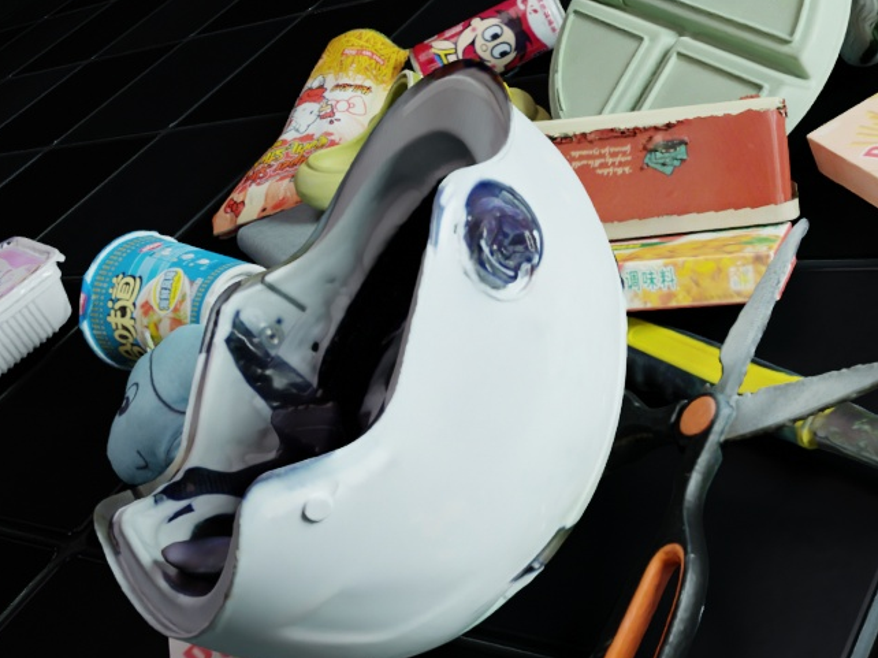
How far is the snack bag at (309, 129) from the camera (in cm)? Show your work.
Edges: (365, 28), (227, 236)
Real span across the view ≈ 21.1 cm
Apparent span = sqrt((365 - 227)^2 + (236 - 28)^2) = 250 px
Focal length ≈ 1250 px
Depth = focal length * real span / apparent span = 1250 * 21.1 / 250 = 105.5 cm
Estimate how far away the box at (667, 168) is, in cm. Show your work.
Edges: (544, 135), (786, 110)
Real span across the view ≈ 13.3 cm
Apparent span = sqrt((786 - 544)^2 + (135 - 110)^2) = 243 px
Depth = focal length * real span / apparent span = 1250 * 13.3 / 243 = 68.4 cm
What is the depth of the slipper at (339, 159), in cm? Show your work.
Edges: (295, 190), (529, 94)
Real span across the view ≈ 17.8 cm
Apparent span = sqrt((529 - 295)^2 + (190 - 94)^2) = 253 px
Depth = focal length * real span / apparent span = 1250 * 17.8 / 253 = 87.9 cm
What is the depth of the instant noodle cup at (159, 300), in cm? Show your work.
Edges: (103, 362), (256, 264)
Real span across the view ≈ 12.1 cm
Apparent span = sqrt((256 - 103)^2 + (362 - 264)^2) = 182 px
Depth = focal length * real span / apparent span = 1250 * 12.1 / 182 = 83.1 cm
